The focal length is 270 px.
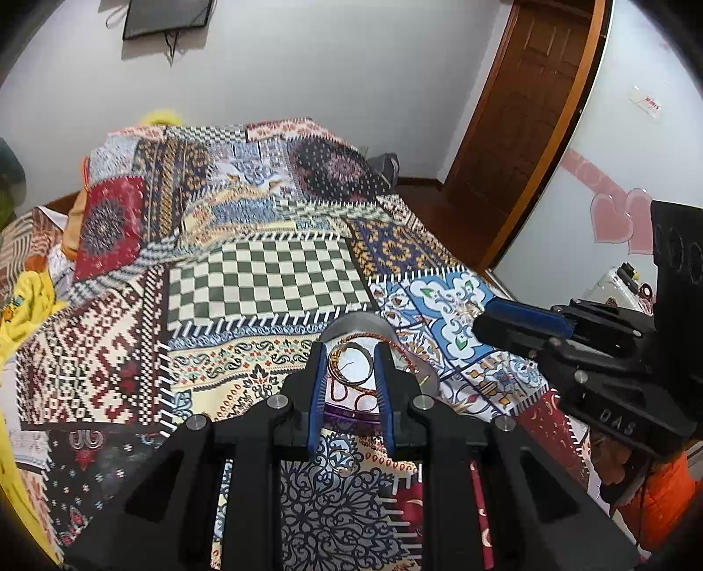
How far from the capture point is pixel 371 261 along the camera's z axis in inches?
13.03

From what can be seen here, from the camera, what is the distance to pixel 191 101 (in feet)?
2.907

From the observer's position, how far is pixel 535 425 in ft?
0.605

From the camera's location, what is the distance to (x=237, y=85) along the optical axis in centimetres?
95.0

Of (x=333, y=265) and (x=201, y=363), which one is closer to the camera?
(x=201, y=363)

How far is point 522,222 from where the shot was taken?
1059 millimetres

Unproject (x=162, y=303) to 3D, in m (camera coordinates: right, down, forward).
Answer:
(-0.176, 0.019, 0.206)

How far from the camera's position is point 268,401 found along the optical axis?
78 millimetres

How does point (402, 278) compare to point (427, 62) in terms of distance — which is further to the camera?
point (427, 62)

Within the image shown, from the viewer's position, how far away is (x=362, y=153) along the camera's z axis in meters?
1.642

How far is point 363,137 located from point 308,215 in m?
1.461

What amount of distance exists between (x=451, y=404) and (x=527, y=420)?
0.080 metres

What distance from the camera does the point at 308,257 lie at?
0.292 meters

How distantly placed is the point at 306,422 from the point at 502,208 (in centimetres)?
197.9

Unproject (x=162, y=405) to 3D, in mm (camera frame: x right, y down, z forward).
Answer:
(-144, 93, 152)

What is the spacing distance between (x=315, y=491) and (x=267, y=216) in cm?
35.4

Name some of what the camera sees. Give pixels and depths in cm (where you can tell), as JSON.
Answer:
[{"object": "yellow cloth", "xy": [27, 303]}, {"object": "thin bangle", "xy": [349, 365]}, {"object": "open silver jewelry box", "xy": [358, 323], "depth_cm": 22.3}, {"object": "wooden door", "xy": [527, 110], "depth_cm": 124.2}, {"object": "bed", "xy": [273, 281], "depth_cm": 25.9}, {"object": "small ring", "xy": [345, 470]}]

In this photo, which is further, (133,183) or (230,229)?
(133,183)
